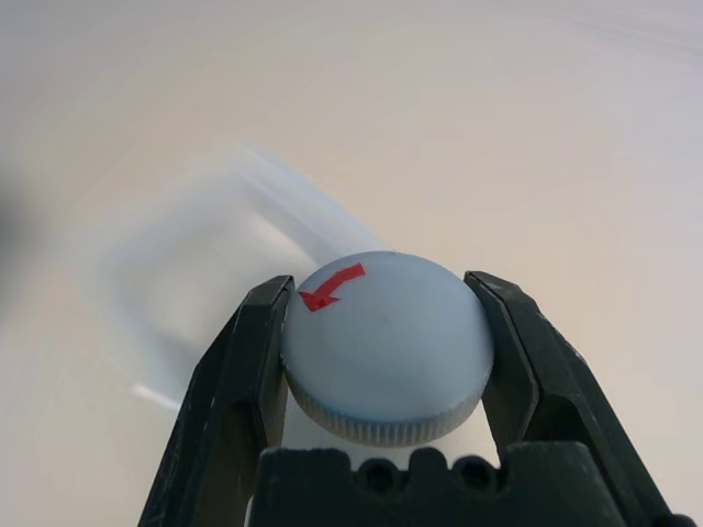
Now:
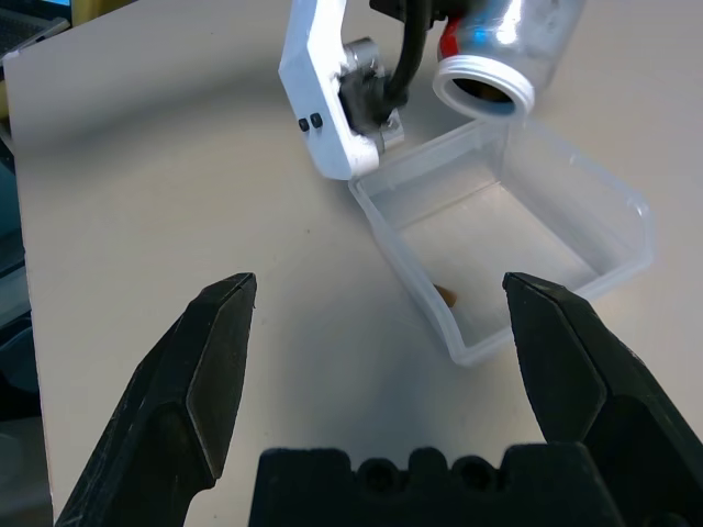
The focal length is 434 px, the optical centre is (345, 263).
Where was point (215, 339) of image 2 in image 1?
on the gripper
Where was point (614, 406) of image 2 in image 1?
on the gripper
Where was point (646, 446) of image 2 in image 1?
on the gripper
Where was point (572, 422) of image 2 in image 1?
on the gripper
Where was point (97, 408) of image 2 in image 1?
out of view
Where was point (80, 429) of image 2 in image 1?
out of view
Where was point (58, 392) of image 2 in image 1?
out of view
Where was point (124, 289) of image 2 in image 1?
out of view
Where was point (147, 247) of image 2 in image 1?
out of view
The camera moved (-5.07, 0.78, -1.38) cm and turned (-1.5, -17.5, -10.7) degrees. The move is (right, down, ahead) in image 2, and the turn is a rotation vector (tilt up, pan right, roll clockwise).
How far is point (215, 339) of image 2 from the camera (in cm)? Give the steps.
Match in image 1: it moves with the camera, so can't triangulate
Estimated depth ≈ 9.3 cm
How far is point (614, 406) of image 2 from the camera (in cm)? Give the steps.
Match in image 1: it moves with the camera, so can't triangulate
Estimated depth ≈ 7.4 cm
